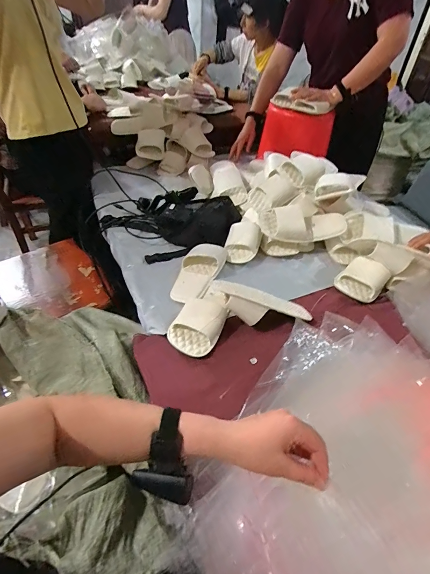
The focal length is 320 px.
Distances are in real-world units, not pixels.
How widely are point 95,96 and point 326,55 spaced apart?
3.401ft

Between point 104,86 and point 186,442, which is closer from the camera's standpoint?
point 186,442

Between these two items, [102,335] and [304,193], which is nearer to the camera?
[102,335]

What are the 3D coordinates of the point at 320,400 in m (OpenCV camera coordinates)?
(0.180, 0.194, 0.547)

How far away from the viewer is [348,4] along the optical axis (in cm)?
113.8

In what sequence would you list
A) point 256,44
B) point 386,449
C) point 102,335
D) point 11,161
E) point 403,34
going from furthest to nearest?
1. point 256,44
2. point 11,161
3. point 403,34
4. point 102,335
5. point 386,449

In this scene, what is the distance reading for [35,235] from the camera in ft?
6.672

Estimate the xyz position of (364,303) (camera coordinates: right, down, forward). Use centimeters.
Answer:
(37.8, 4.3, 80.7)

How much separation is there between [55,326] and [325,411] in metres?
0.577

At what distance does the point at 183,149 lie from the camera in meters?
1.377

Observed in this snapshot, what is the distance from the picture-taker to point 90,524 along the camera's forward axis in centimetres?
50.7

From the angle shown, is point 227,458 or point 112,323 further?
point 112,323

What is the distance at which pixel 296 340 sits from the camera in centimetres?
61.5

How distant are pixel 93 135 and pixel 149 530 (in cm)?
140.4

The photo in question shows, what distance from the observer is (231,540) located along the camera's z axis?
0.396 m

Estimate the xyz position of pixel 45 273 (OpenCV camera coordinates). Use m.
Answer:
(-0.598, -0.048, 1.127)

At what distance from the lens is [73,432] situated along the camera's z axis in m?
0.357

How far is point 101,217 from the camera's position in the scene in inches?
38.83

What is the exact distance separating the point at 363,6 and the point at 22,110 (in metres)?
1.186

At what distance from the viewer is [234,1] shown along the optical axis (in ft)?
5.605

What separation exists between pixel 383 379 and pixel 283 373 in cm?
16.6

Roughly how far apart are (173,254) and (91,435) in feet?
1.915

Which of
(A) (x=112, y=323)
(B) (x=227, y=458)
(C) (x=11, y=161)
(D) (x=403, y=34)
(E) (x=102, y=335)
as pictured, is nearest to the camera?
(B) (x=227, y=458)
